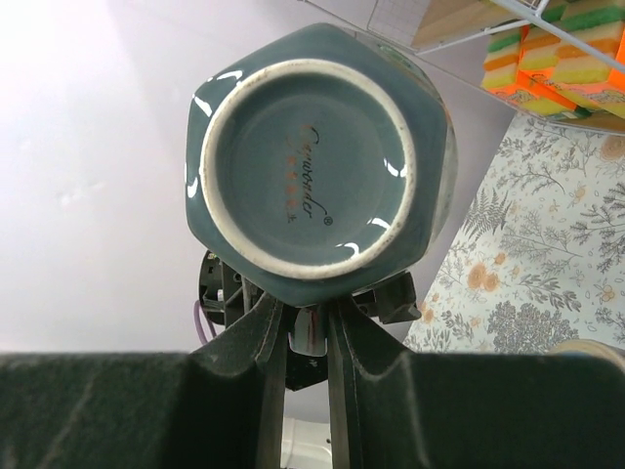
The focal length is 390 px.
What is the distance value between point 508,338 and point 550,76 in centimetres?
32.8

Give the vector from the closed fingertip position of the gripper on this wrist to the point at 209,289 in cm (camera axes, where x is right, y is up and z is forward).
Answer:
(-8.4, -2.3, 16.7)

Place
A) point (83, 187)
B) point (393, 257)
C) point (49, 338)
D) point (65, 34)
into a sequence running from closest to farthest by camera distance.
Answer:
1. point (393, 257)
2. point (65, 34)
3. point (83, 187)
4. point (49, 338)

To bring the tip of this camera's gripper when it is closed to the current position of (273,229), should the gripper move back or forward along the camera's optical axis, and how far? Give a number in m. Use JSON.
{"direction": "back", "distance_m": 0.062}

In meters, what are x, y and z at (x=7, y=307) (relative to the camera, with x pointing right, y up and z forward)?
(-0.612, -0.137, 0.760)

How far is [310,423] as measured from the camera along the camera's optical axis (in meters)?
0.550

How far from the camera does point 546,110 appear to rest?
51.9 cm

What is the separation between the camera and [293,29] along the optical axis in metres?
0.654

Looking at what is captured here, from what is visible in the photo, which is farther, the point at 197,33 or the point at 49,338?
the point at 49,338

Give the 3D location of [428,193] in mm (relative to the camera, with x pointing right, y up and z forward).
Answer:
(25, 10, 83)

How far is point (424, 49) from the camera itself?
486mm

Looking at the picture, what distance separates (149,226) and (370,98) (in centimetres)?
73.5

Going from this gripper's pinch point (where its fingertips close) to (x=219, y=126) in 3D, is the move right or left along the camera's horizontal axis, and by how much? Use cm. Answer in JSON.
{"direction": "left", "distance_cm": 1.8}

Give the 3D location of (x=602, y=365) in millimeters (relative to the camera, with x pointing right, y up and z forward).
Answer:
(26, -11, 34)

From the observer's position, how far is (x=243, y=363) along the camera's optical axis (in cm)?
7.0

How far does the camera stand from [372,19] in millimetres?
521

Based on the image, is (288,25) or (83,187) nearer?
(288,25)

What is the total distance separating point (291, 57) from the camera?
0.259ft

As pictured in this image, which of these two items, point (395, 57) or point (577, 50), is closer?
point (395, 57)

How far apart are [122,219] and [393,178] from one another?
2.466 ft

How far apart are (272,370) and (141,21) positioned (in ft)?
2.425

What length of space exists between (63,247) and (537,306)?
812mm

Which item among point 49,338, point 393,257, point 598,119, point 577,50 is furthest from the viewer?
point 49,338

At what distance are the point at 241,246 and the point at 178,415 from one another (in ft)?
0.179

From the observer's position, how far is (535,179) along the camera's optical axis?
22.31 inches

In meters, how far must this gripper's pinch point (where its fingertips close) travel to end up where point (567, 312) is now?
0.421

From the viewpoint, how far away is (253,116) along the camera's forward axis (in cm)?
8.3
